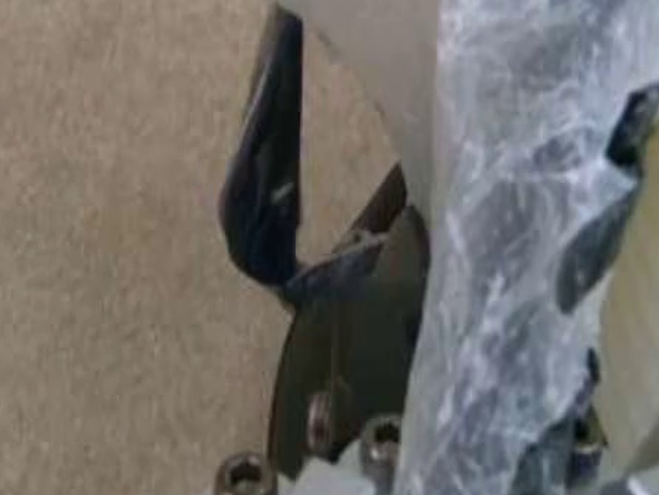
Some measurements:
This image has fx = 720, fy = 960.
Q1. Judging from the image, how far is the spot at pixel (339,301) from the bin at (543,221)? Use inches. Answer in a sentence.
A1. Measured in 3D, the distance from the spot at pixel (339,301) to the bin at (543,221) is 2.7 inches.

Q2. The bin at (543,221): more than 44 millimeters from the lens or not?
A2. Yes.

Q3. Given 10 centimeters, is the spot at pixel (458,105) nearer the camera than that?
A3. Yes.

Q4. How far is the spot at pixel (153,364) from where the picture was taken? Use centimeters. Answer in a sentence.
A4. From the lens, the spot at pixel (153,364) is about 38.6 centimeters away.

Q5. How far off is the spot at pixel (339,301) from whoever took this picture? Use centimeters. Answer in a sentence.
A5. From the viewpoint of this photo, the spot at pixel (339,301) is 14.6 centimeters away.

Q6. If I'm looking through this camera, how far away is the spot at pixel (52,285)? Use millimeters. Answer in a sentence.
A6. The camera sees the spot at pixel (52,285) at a depth of 386 millimeters.

